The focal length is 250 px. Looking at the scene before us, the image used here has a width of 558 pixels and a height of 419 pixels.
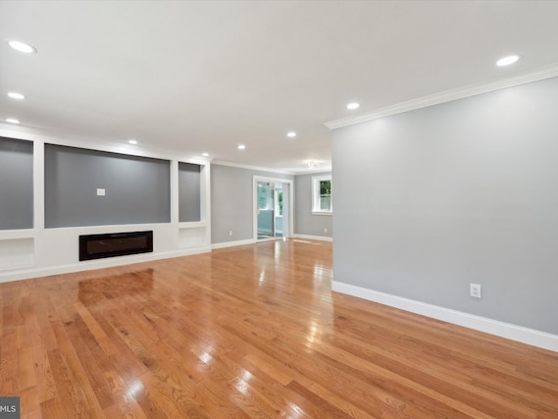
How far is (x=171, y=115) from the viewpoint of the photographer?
3200 millimetres

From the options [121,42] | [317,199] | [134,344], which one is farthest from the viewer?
[317,199]

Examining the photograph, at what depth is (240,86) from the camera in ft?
7.94

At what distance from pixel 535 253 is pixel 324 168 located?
5.87 meters

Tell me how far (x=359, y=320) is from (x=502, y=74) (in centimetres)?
262

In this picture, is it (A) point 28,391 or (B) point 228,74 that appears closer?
(A) point 28,391

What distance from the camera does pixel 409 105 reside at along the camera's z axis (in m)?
2.88

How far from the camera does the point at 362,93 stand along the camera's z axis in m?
2.64

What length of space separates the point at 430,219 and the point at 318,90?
6.01ft

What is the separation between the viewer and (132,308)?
277 centimetres

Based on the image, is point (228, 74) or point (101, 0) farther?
point (228, 74)

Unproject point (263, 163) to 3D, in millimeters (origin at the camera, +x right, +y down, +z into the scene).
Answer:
(-483, -1334, 7152)

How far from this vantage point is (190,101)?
9.06ft

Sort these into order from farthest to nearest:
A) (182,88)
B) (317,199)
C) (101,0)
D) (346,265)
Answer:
(317,199), (346,265), (182,88), (101,0)

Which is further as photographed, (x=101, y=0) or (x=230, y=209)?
(x=230, y=209)

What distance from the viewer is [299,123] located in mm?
3577

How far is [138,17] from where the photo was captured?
4.87 ft

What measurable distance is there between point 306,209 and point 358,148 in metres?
5.58

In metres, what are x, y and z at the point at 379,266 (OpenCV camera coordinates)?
(1.23, 0.71, 3.16)

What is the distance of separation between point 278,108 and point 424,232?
7.20ft

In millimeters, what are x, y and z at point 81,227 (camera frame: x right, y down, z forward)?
(-3642, 326, 4353)

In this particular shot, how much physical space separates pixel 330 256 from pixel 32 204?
18.7ft

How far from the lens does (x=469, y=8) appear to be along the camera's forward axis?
1518 millimetres
